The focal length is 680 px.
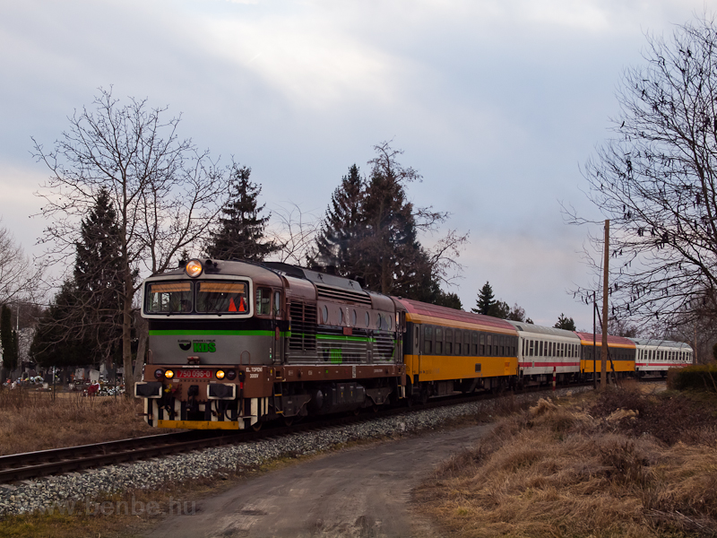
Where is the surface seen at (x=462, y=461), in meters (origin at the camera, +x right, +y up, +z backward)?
(1.85, -3.40, -12.02)

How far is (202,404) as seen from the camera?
13539mm

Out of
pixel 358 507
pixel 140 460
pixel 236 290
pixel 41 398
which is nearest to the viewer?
pixel 358 507

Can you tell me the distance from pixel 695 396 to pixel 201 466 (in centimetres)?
1725

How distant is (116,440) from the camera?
44.5ft

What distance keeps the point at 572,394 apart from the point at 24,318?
55.0 metres

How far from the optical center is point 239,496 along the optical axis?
32.1ft

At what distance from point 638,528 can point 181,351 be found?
31.3 ft

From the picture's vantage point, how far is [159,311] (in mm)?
14062

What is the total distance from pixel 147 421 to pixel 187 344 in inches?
72.5

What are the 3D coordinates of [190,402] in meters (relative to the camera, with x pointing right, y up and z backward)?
(-3.31, -2.62, -13.37)

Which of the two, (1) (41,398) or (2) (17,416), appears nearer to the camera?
(2) (17,416)

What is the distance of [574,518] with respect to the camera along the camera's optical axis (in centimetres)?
726

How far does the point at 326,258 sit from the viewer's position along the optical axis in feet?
161

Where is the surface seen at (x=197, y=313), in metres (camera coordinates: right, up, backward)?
(-3.25, -0.90, -13.73)

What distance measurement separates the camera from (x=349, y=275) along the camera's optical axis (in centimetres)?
4212

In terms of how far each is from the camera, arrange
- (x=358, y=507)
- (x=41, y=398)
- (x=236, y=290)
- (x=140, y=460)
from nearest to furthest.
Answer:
(x=358, y=507)
(x=140, y=460)
(x=236, y=290)
(x=41, y=398)

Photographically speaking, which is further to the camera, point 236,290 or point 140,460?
point 236,290

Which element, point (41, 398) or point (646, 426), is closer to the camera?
point (646, 426)

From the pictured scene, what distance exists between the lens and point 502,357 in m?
31.7

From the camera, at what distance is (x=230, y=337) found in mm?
13523

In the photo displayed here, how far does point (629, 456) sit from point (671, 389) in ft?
66.3

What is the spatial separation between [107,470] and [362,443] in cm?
708
